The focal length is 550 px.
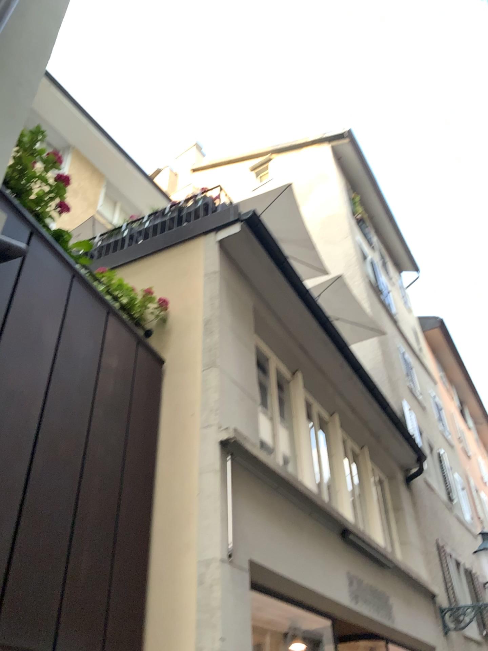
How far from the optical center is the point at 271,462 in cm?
462

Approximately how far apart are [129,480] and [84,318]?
117cm

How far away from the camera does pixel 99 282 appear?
4.61 meters

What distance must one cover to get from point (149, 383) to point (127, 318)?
0.64 meters

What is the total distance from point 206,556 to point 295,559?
4.19ft

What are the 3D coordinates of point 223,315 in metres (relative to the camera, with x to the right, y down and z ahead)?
(-0.19, -0.08, 4.87)

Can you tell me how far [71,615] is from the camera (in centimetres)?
287

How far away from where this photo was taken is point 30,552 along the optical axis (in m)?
2.72

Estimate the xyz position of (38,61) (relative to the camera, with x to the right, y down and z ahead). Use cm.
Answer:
(-132, -168, 349)

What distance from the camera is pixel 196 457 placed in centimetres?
399

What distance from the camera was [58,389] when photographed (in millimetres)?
3268

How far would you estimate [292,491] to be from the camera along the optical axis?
488 cm

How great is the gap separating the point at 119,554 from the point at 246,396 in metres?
1.80

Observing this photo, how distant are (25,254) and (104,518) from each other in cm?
169

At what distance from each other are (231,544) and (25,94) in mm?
3261

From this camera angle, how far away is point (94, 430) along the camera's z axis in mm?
3516

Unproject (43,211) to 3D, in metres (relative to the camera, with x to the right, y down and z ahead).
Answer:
(-1.38, -0.77, 3.72)

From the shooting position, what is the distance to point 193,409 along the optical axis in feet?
14.0
